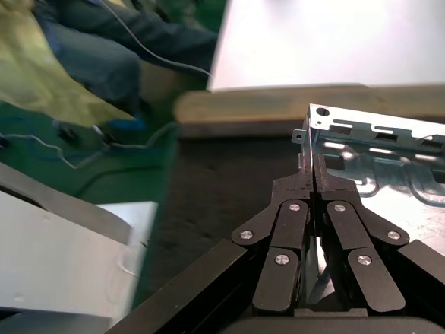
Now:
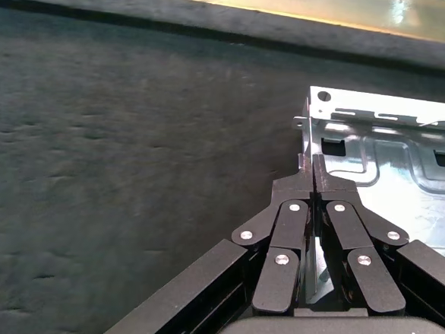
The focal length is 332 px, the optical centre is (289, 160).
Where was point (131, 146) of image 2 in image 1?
hidden
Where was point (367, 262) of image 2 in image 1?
on the gripper
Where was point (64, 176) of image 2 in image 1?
hidden
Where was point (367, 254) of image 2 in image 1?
on the gripper
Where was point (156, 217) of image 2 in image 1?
hidden
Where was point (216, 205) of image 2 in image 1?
hidden
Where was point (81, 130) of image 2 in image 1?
hidden
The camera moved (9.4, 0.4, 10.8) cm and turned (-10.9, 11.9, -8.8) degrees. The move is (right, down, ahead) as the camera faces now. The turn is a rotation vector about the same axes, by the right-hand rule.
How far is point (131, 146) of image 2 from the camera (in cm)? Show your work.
In image 1: hidden, so can't triangulate
Estimated depth ≈ 18.4 cm
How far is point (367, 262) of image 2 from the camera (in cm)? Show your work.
In image 1: it moves with the camera, so can't triangulate
Estimated depth ≈ 8.8 cm
